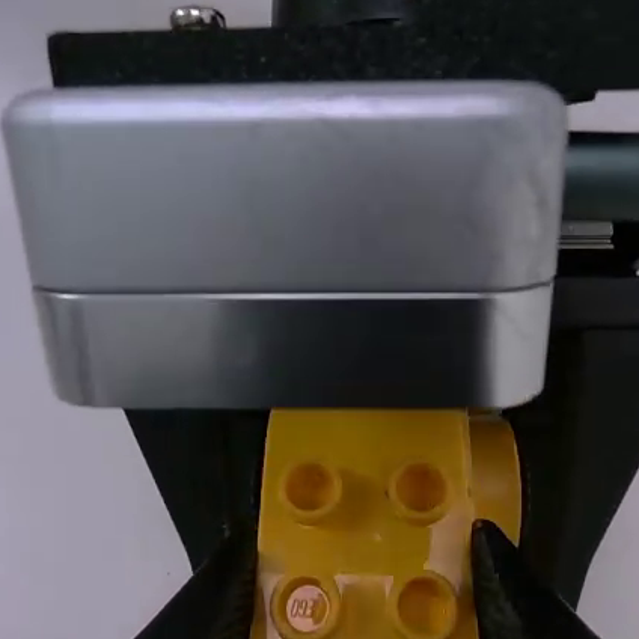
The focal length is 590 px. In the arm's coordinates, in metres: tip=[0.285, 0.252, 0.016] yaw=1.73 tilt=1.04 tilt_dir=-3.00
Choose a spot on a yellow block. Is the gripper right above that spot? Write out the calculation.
Yellow block: pixel (365, 546)
Going straight down, the gripper lands at: (363, 558)
Gap right in the image ≈ 0.001 m
Gap up in the image ≈ -0.001 m
Image right, in the arm's axes = (cos(yaw), sin(yaw)) = (cos(1.73), sin(1.73)) = (-0.159, 0.987)
Image up, in the arm's axes = (-sin(yaw), cos(yaw)) = (-0.987, -0.159)
Move = gap right · image right + gap up · image up = 0.001 · (-0.159, 0.987) + (-0.001) · (-0.987, -0.159) = (0.001, 0.001) m
Goal = tip + move = (0.285, 0.252) + (0.001, 0.001) = (0.286, 0.253) m
Length of the move = √(0.001² + 0.001²) = 0.001 m
Lined up (within 0.02 m)? 0.001 < 0.02, so yes
